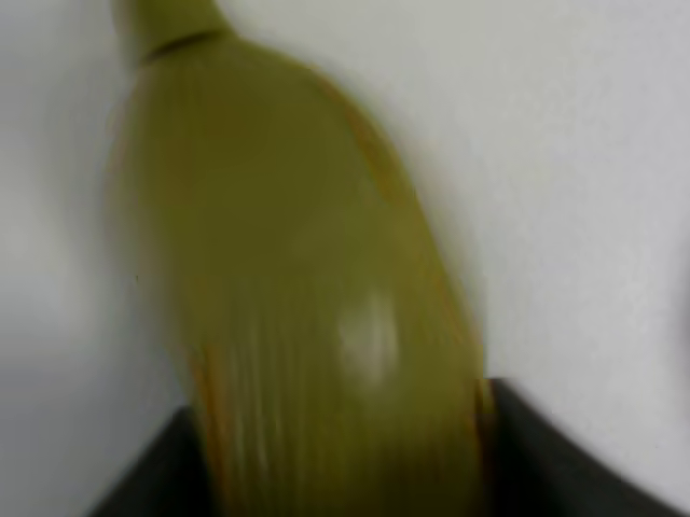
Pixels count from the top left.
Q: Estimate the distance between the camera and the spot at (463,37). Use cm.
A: around 11.5 centimetres
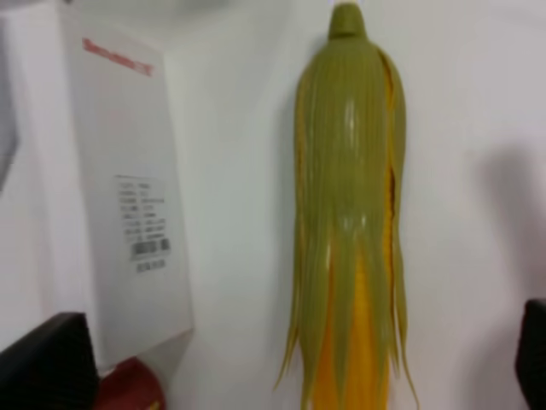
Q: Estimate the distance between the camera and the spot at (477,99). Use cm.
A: around 21.2 centimetres
